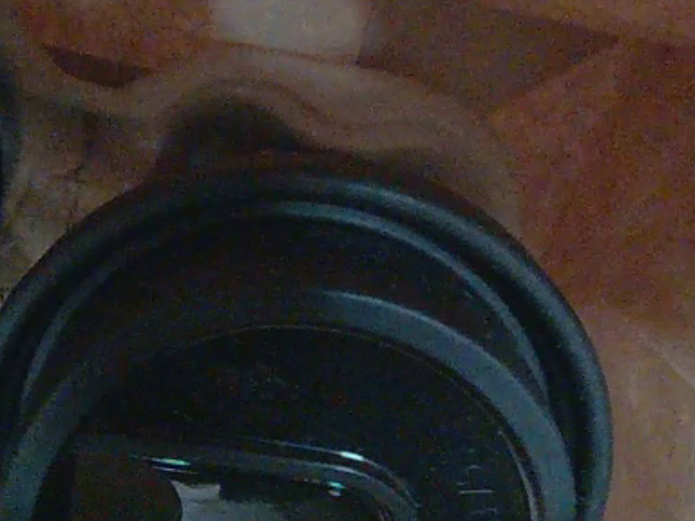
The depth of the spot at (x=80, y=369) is 73 millimeters.
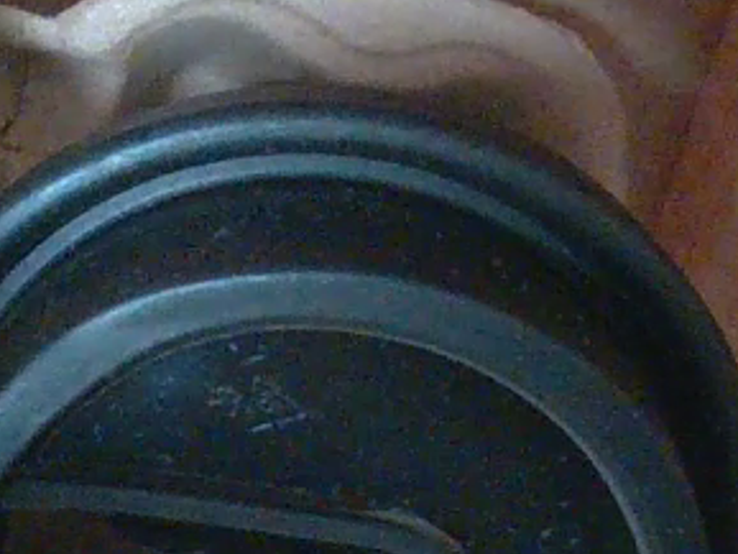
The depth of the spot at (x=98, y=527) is 84 millimeters.
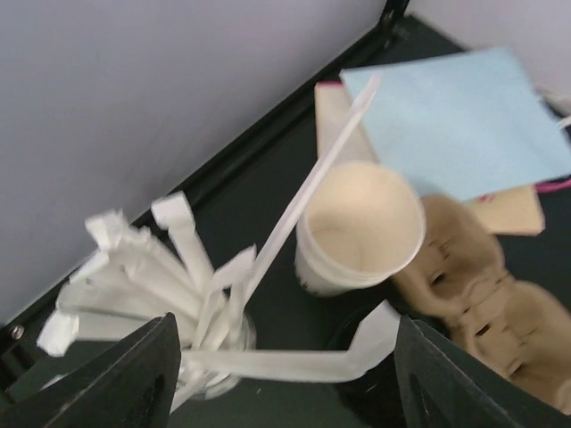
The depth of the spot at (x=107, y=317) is 170 millimeters.
